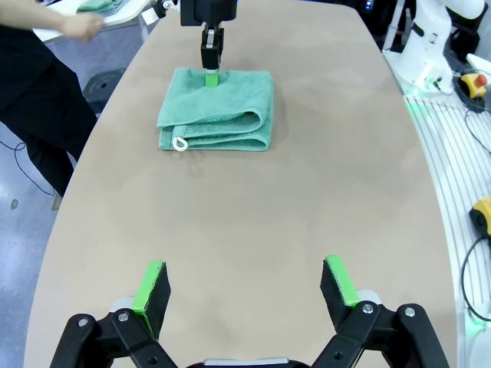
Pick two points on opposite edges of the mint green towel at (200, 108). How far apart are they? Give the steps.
Real size ≈ 18.6 cm
Edge pixels: (161, 108), (272, 110)
Size in the image = √((272 - 161)² + (110 - 108)²) = 111 px
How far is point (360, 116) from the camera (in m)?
0.453
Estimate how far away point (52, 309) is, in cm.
29.8
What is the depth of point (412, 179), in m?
0.382
